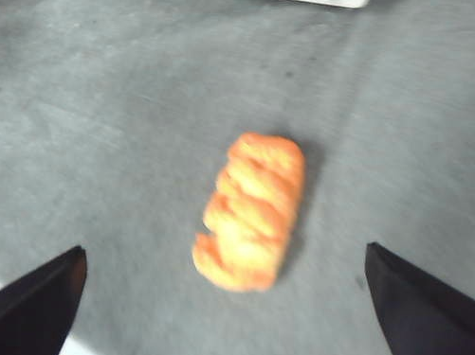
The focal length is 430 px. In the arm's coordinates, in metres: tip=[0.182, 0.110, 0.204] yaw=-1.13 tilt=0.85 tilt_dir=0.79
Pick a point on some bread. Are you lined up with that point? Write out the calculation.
Bread: at (248, 210)
Spot straight below the gripper: (325, 307)
Offset right in the image: about -0.038 m
Offset up in the image: about 0.057 m
Image right, in the arm's axes = (cos(yaw), sin(yaw)) = (cos(-1.13), sin(-1.13)) = (0.427, -0.904)
Image up, in the arm's axes = (-sin(yaw), cos(yaw)) = (0.904, 0.427)
Move = offset right * image right + offset up * image up = -0.038 * (0.427, -0.904) + 0.057 * (0.904, 0.427) = (0.035, 0.059) m
New position = tip + move = (0.182, 0.110) + (0.035, 0.059) = (0.217, 0.169) m
Length of the move = sqrt(0.035^2 + 0.059^2) = 0.069 m
Lined up (within 0.02 m)? 0.069 >= 0.02, so no
